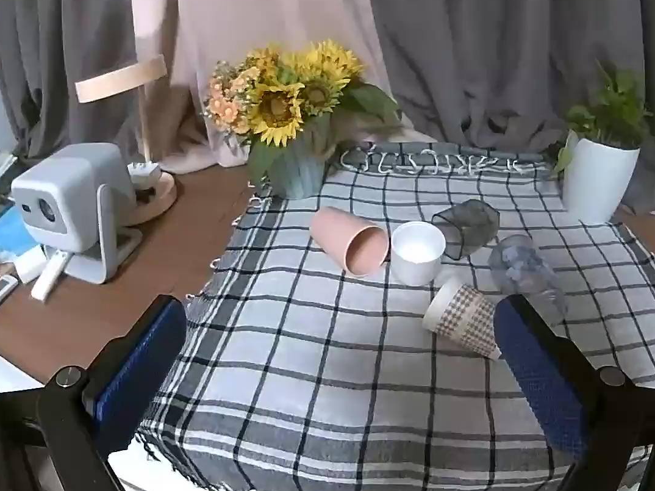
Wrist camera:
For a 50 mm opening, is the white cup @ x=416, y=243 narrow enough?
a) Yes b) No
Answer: b
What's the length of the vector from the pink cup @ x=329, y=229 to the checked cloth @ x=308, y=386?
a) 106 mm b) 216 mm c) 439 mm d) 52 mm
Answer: b
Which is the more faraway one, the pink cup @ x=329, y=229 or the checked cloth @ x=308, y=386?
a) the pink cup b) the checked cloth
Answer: a
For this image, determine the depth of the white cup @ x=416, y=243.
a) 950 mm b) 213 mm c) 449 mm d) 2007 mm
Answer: c
